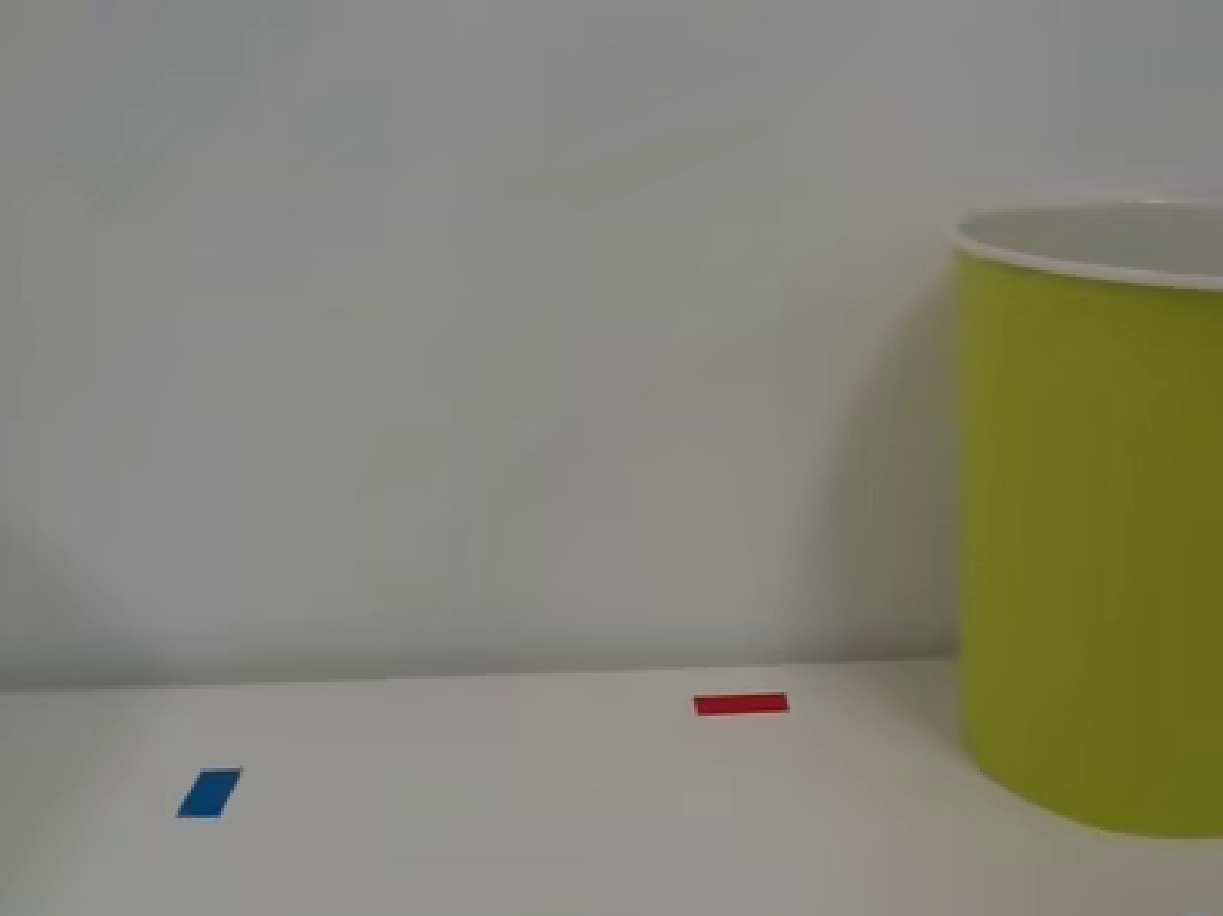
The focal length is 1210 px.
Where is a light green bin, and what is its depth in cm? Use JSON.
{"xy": [1181, 508], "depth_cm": 42.2}
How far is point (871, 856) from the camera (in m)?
0.494
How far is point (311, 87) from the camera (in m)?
0.513
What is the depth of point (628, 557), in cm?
62.0
